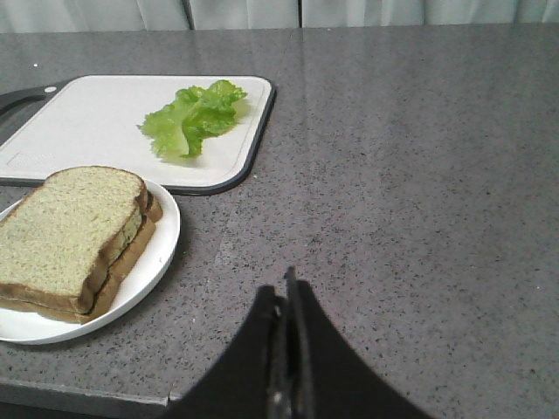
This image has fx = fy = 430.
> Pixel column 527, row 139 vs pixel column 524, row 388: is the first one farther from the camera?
yep
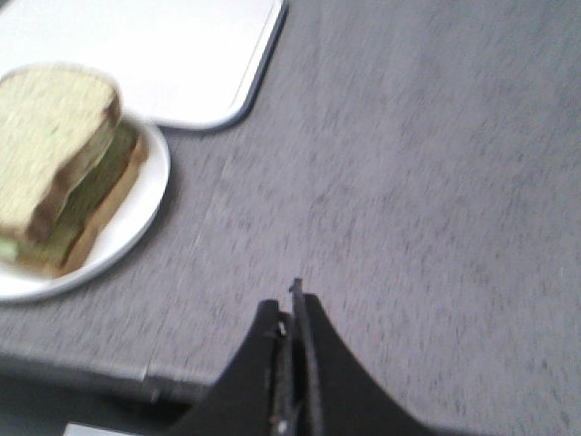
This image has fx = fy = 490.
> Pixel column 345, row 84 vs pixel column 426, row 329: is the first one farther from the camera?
yep
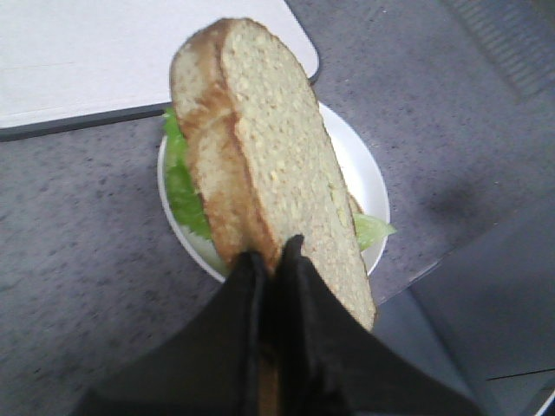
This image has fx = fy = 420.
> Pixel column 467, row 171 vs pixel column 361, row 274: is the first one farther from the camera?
yep
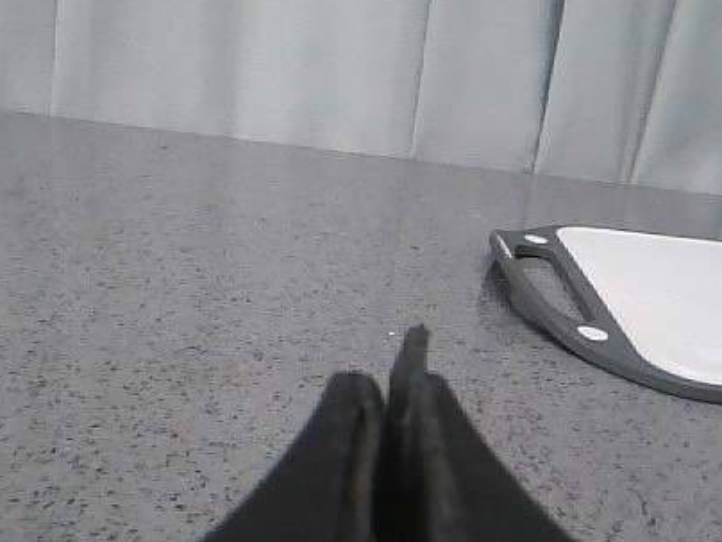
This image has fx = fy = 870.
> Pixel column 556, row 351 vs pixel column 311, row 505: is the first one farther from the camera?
yep
